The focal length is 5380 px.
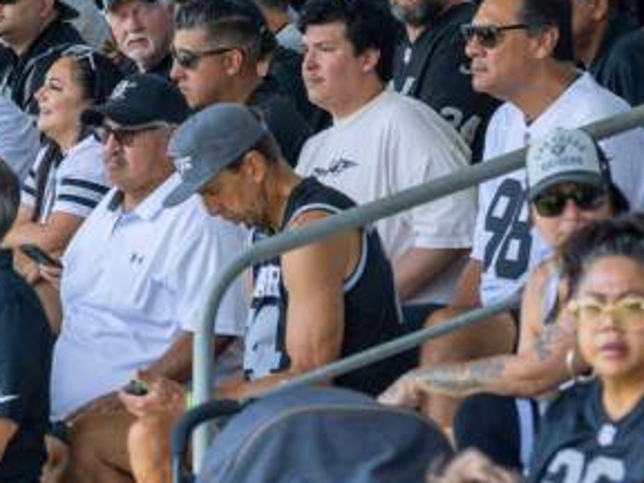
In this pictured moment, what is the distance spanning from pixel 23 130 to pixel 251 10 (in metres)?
2.01

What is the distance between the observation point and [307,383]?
42.1ft

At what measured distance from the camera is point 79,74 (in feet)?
60.1

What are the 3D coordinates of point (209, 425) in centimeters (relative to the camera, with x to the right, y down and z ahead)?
(-27, 44, 1294)

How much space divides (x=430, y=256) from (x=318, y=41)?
96cm

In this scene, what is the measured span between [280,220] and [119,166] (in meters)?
1.48

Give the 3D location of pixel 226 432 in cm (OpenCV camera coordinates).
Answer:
(-21, 42, 1171)

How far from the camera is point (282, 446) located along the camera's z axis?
37.2 feet

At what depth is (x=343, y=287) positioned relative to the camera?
1421 centimetres

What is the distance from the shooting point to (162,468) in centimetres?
1402

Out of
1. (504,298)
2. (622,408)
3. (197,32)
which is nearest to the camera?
(622,408)

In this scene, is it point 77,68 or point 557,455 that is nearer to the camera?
point 557,455

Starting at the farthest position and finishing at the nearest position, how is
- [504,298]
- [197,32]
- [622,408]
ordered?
1. [197,32]
2. [504,298]
3. [622,408]

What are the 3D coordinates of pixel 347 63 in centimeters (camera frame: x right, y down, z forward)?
(8, -54, 1640)

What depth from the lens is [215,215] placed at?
50.5 feet

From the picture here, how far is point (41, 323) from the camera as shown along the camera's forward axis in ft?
49.0

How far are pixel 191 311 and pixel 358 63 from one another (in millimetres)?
1065

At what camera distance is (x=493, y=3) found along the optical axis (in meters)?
15.4

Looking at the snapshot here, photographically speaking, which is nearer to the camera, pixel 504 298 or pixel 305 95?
pixel 504 298

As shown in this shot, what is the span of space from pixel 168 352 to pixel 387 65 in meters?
1.82

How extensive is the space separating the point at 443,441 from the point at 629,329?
47 centimetres

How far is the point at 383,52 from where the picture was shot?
54.5ft
